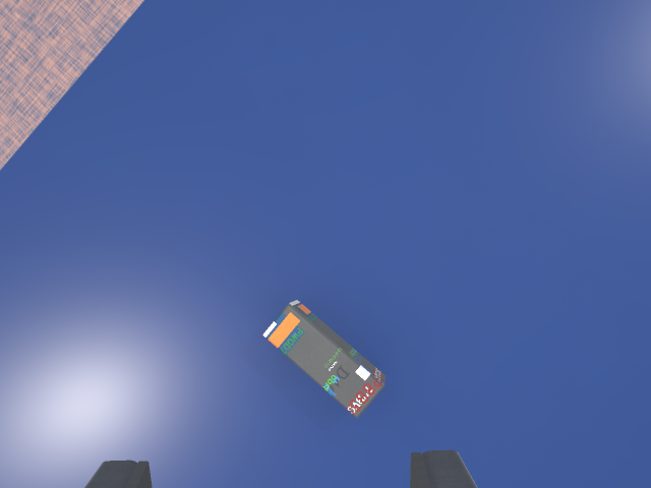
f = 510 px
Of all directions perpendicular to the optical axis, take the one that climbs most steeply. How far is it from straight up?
About 82 degrees
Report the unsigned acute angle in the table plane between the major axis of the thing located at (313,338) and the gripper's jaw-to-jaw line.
About 41 degrees
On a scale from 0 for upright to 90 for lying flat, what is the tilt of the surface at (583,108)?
About 90 degrees
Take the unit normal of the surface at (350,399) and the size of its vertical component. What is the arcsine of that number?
About 90 degrees
